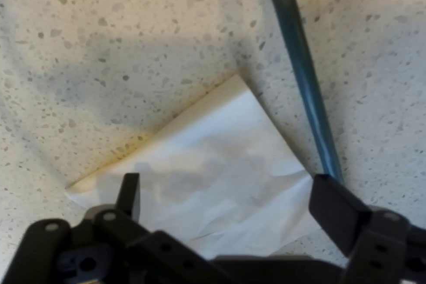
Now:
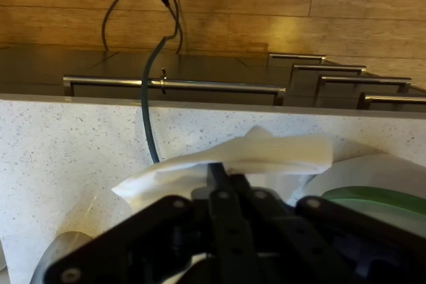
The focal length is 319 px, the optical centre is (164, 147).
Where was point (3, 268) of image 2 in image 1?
out of view
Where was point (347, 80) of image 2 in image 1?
out of view
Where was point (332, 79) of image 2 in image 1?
out of view
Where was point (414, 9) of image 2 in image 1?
out of view
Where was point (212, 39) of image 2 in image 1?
out of view
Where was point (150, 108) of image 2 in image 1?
out of view
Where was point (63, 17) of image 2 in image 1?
out of view
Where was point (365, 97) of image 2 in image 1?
out of view
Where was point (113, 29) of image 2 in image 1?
out of view
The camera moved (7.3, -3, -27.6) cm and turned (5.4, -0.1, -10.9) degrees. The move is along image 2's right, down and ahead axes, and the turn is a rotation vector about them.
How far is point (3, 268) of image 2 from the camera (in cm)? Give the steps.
In image 1: out of view, so can't triangulate
Depth by eye ~ 75.2 cm
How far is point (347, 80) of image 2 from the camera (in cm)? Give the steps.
In image 1: out of view, so can't triangulate
Depth by eye ~ 61.9 cm
